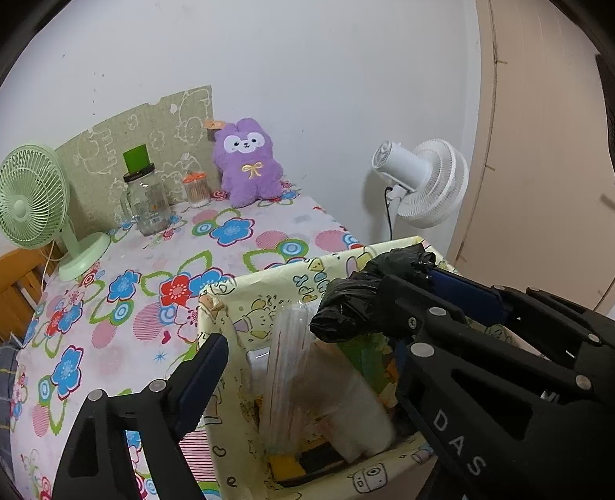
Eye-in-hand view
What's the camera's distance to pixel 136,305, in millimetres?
282 millimetres.
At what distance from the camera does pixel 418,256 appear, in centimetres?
13.9 centimetres.
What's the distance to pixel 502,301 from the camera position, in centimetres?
9.0 centimetres.
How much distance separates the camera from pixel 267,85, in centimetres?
50.3 centimetres.
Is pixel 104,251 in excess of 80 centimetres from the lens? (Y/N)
N.
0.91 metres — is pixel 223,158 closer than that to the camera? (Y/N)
Y.
